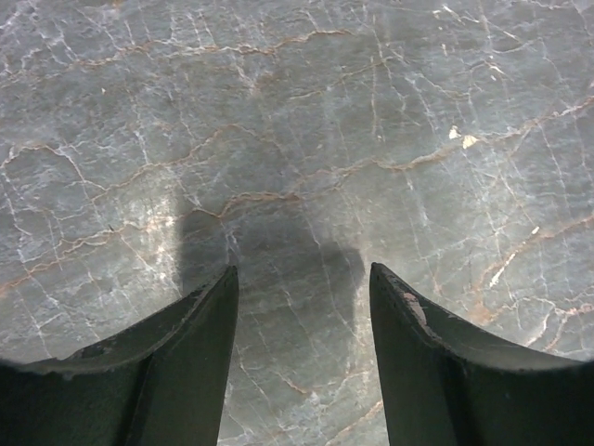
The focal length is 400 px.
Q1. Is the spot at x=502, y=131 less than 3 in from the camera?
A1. No.

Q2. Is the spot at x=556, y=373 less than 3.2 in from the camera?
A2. Yes.

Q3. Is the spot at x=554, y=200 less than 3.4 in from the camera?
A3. No.

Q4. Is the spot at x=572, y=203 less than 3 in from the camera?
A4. No.

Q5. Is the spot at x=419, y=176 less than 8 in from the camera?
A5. Yes.

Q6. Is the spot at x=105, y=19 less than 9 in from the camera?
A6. Yes.

